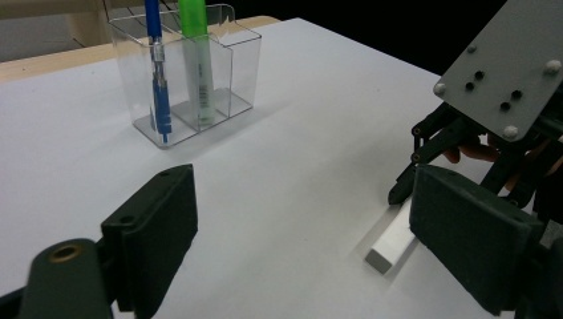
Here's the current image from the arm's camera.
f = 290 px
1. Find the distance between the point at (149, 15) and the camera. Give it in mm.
About 243 mm
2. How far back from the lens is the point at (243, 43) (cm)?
About 27.7 cm
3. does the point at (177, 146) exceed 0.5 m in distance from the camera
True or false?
False
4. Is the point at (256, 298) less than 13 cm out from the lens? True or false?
False
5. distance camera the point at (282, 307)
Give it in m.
About 0.184 m
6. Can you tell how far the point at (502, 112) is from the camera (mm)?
About 167 mm
